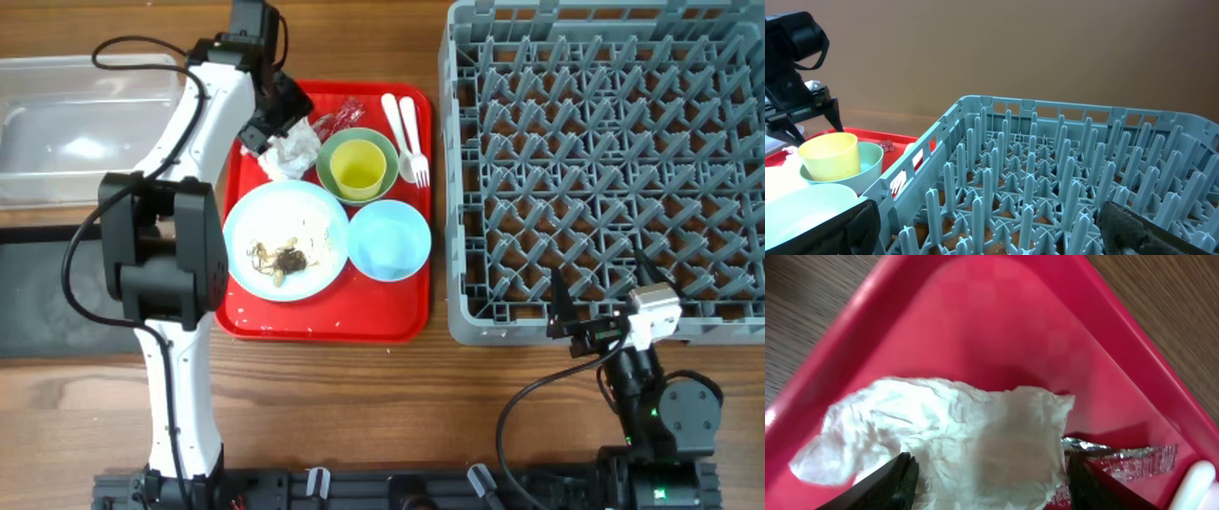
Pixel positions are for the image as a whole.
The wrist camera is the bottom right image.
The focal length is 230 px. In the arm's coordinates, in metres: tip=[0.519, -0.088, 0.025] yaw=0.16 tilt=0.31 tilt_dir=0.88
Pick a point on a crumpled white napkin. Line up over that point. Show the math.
Crumpled white napkin: pixel (950, 432)
Going straight down, the gripper lands at: (984, 448)
Offset right in the image ≈ -0.015 m
Offset up in the image ≈ 0.006 m
Image right, in the arm's axes = (cos(yaw), sin(yaw)) = (cos(0.16), sin(0.16)) = (0.987, 0.159)
Image up, in the arm's axes = (-sin(yaw), cos(yaw)) = (-0.159, 0.987)
Move = offset right * image right + offset up * image up = -0.015 * (0.987, 0.159) + 0.006 * (-0.159, 0.987) = (-0.016, 0.004) m
Goal = tip + move = (0.519, -0.088) + (-0.016, 0.004) = (0.503, -0.084) m
Distance to move = sqrt((-0.016)^2 + 0.004^2) = 0.016 m
Lined up before the move (within 0.02 m)? 0.016 < 0.02, so yes
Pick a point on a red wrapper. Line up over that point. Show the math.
Red wrapper: pixel (1127, 457)
Going straight down, the gripper lands at: (984, 448)
Offset right in the image ≈ 0.097 m
Offset up in the image ≈ -0.026 m
Image right, in the arm's axes = (cos(yaw), sin(yaw)) = (cos(0.16), sin(0.16)) = (0.987, 0.159)
Image up, in the arm's axes = (-sin(yaw), cos(yaw)) = (-0.159, 0.987)
Move = offset right * image right + offset up * image up = 0.097 * (0.987, 0.159) + (-0.026) * (-0.159, 0.987) = (0.100, -0.010) m
Goal = tip + move = (0.519, -0.088) + (0.100, -0.010) = (0.619, -0.098) m
Distance to move = sqrt(0.100^2 + (-0.010)^2) = 0.100 m
Lined up before the move (within 0.02 m)? 0.100 >= 0.02, so no
